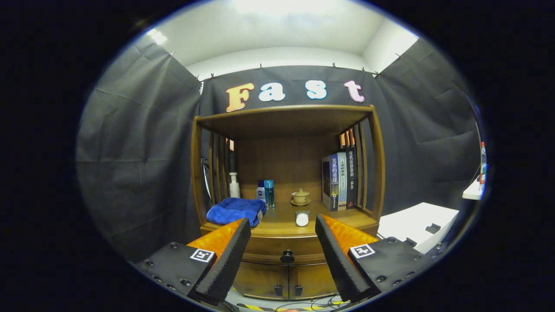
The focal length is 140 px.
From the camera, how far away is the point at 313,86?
1168 millimetres

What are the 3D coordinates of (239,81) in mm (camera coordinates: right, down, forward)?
(-453, -1006, 1261)

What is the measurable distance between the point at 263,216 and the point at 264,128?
0.409m

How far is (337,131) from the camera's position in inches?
25.00

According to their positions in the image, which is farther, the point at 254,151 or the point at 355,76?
the point at 355,76

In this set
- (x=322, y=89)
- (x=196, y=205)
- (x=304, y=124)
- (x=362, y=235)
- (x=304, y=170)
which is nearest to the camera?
(x=362, y=235)

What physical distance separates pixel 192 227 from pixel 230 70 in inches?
78.61

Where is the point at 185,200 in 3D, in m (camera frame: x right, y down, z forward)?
(-0.775, 0.365, 0.930)

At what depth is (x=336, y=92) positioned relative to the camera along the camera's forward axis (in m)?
1.142

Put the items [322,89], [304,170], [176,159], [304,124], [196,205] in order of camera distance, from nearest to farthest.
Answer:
[196,205] < [304,124] < [304,170] < [176,159] < [322,89]

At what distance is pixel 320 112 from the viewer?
419 mm

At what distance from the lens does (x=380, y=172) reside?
34.5cm

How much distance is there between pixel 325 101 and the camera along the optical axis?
1148 millimetres

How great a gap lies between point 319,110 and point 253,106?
0.995m

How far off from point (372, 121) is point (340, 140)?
329 millimetres

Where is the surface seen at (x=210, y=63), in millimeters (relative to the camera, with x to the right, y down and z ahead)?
(-1032, -1661, 1397)

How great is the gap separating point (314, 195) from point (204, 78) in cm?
195.3

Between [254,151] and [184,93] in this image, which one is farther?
[184,93]

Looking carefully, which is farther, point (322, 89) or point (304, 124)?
point (322, 89)

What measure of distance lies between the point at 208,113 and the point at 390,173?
1.899 m

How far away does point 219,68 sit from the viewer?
1352mm

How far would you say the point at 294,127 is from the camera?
57.8 cm

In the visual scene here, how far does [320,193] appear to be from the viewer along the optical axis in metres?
0.712
